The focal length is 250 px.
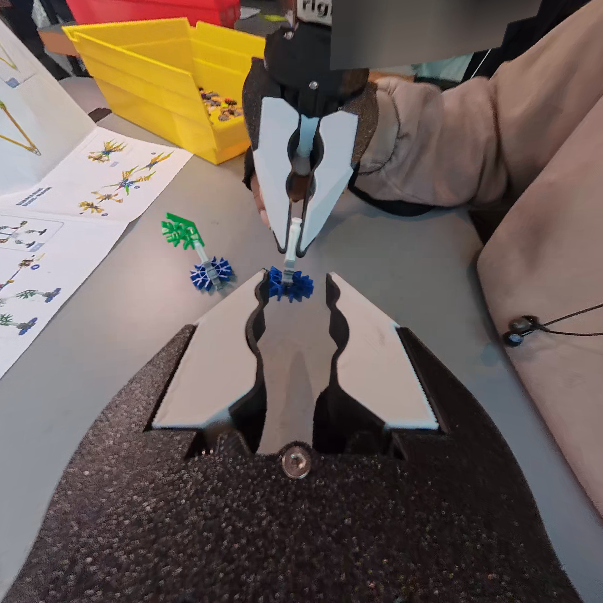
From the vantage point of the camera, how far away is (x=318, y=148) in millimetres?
172

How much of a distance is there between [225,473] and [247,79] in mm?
215

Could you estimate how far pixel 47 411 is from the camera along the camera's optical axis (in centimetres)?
16.3

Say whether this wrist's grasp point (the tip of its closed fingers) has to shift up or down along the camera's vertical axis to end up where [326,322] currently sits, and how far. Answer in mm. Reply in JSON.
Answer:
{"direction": "down", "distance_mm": 33}

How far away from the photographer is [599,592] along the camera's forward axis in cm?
13.2

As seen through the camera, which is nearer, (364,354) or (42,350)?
(364,354)

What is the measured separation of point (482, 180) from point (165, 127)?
1.417 ft

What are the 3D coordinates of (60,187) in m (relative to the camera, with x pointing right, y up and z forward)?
(-0.291, 0.138, 0.306)

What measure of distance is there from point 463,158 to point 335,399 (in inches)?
12.55

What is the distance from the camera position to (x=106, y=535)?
4.2 centimetres

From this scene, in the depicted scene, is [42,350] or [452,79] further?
[452,79]

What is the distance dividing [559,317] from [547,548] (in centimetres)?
20.0

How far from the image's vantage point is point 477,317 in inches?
9.18

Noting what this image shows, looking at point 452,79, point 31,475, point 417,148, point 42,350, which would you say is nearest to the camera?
point 31,475

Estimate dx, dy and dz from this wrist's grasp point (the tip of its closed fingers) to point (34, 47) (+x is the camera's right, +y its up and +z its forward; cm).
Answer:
(-219.3, 207.3, 192.4)

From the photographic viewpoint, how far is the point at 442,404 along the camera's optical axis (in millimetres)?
68

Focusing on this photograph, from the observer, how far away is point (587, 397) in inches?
6.33

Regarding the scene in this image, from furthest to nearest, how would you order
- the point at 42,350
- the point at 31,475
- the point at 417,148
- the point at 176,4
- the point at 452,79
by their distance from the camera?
the point at 452,79 → the point at 176,4 → the point at 417,148 → the point at 42,350 → the point at 31,475

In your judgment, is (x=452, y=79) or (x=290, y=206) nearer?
(x=290, y=206)

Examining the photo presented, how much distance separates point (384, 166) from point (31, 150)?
42.0cm

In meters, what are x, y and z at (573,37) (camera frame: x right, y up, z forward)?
(0.227, 0.221, 0.212)

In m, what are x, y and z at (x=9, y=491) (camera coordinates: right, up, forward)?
(-0.160, -0.104, 0.139)

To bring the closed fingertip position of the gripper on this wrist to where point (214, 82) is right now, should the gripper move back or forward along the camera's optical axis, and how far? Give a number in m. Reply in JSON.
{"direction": "forward", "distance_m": 0.340}

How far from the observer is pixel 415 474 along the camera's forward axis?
0.050 m

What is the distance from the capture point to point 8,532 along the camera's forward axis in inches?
5.09

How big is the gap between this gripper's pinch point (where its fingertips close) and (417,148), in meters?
0.235

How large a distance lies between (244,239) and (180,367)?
0.712ft
